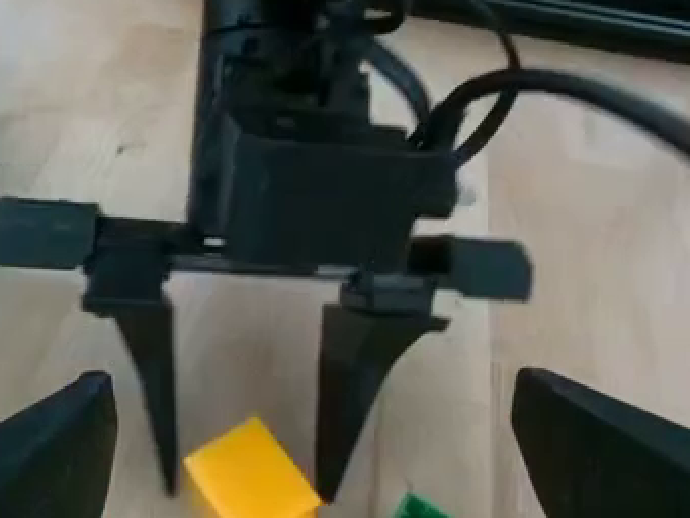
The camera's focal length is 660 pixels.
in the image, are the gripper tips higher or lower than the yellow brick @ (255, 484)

Higher.

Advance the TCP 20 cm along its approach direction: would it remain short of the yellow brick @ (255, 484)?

No.

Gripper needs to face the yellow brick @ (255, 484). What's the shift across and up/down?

Left: 0.8 cm, down: 8.5 cm.

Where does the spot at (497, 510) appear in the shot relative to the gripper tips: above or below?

Below.

